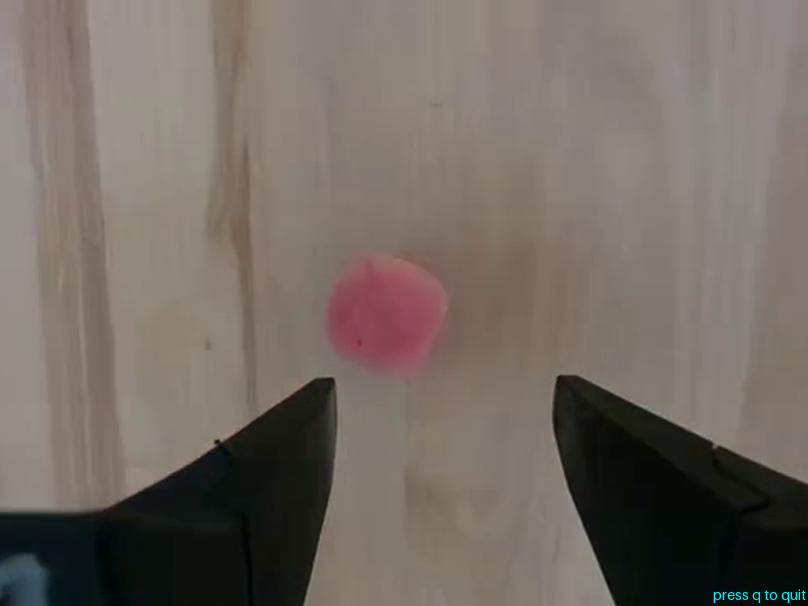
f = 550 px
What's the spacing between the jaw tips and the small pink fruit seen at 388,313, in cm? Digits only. 4.1
